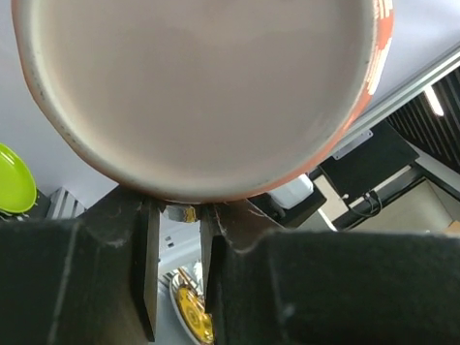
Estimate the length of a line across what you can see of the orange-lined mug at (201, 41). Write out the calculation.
Real span ≈ 8.8 cm
Edges: (17, 41), (389, 41)
Apparent span = 389 - 17 = 372 px
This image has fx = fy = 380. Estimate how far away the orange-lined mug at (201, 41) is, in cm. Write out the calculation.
Depth = focal length × real span / apparent span = 380 × 8.8 / 372 = 9.0 cm
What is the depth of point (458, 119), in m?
3.423
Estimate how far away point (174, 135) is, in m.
0.094
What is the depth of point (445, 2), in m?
0.779
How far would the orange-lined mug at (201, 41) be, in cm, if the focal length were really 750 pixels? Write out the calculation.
Depth = focal length × real span / apparent span = 750 × 8.8 / 372 = 17.7 cm
